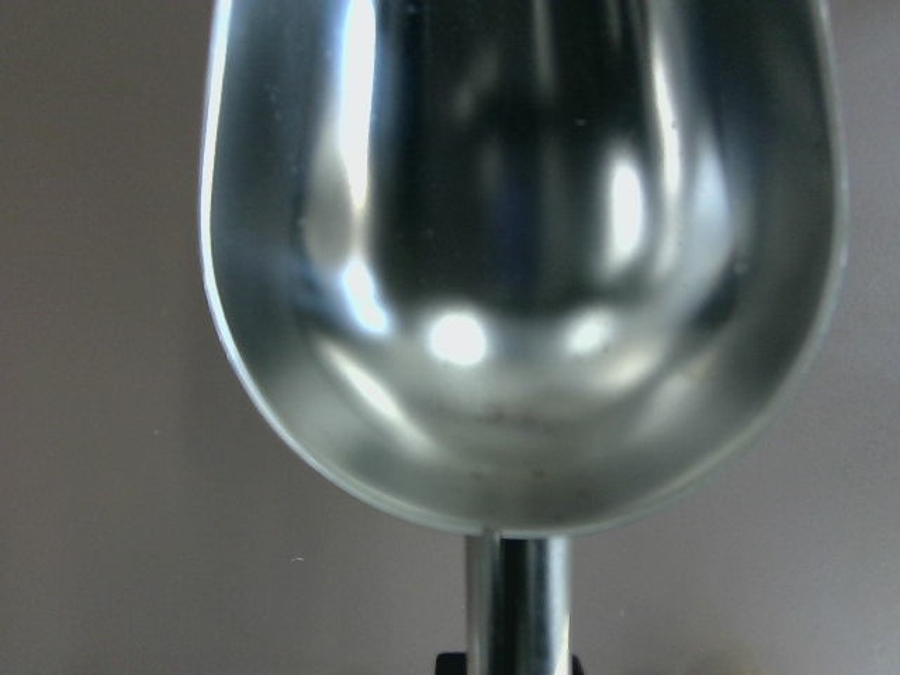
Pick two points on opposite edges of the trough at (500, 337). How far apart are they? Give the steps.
True size ≈ 10.5 cm
Endpoints: (220, 337), (817, 337)
Size in pixels = 817 − 220 = 597 px
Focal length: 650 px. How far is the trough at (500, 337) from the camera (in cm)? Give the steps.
Distance from the camera = focal length × true size / size in pixels = 650 × 10.5 / 597 = 11.4 cm
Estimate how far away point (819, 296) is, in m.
0.119
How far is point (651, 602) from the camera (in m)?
0.391
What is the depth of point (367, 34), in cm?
10.6
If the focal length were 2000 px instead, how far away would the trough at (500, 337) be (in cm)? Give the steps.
Distance from the camera = focal length × true size / size in pixels = 2000 × 10.5 / 597 = 35.2 cm
